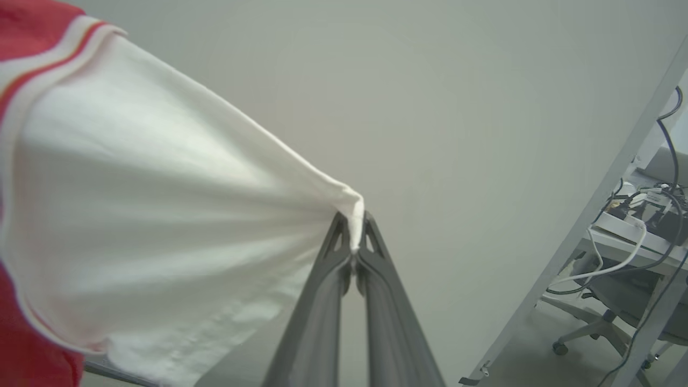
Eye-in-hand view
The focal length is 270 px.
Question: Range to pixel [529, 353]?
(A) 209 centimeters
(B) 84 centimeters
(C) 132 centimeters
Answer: (C) 132 centimeters

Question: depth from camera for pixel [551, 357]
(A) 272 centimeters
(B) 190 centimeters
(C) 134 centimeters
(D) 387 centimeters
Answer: (C) 134 centimeters

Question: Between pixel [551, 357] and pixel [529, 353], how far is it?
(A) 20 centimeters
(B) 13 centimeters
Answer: (B) 13 centimeters

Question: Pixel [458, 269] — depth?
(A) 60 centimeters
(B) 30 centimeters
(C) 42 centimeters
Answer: (C) 42 centimeters

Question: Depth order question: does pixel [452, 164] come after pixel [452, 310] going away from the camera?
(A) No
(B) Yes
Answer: (A) No

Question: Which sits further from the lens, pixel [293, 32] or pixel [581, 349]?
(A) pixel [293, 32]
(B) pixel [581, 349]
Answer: (B) pixel [581, 349]

